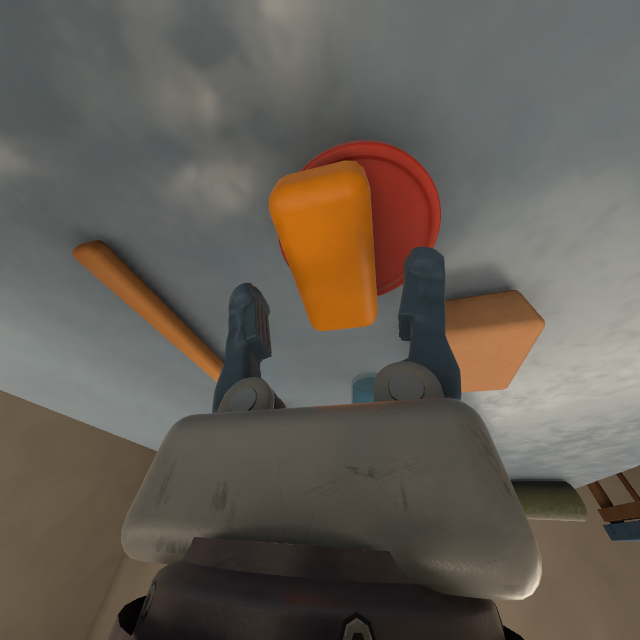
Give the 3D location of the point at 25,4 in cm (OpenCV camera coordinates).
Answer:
(-16.5, -17.6, 12.9)

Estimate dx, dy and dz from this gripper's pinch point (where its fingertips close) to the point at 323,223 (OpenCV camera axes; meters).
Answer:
(-0.004, -0.026, -0.012)

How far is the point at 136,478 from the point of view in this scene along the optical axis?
313.8 centimetres

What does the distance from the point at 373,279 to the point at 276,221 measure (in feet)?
0.206

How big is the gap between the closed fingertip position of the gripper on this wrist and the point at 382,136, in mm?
123

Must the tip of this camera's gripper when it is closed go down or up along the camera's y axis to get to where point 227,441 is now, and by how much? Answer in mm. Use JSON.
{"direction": "down", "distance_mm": 46}

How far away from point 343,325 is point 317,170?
0.092 meters

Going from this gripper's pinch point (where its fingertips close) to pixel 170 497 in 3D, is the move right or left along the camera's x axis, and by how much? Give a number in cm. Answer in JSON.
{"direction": "left", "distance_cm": 3.5}

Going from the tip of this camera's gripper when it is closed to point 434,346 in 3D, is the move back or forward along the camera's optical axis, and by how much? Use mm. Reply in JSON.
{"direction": "back", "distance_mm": 50}

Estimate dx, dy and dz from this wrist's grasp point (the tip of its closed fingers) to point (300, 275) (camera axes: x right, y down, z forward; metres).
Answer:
(-0.016, -0.006, 0.011)

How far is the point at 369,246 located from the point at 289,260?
0.144 ft

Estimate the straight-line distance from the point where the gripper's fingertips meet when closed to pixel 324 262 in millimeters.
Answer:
12

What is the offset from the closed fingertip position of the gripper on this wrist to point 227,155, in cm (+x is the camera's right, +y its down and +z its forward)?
(-7.5, -10.5, 5.3)

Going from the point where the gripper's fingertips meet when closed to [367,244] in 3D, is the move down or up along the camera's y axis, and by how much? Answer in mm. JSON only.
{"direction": "up", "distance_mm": 19}

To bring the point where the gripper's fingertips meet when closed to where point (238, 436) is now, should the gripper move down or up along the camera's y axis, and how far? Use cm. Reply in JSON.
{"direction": "down", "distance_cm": 4.5}

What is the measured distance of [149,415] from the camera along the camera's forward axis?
58.1 cm

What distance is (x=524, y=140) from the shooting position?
159mm

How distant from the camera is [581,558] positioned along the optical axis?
1.981 metres

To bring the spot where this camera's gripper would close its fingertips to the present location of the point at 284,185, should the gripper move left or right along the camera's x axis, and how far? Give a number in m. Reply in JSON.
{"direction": "left", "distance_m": 0.022}

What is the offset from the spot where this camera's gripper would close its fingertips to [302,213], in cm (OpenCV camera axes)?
(-1.3, -3.0, -1.5)
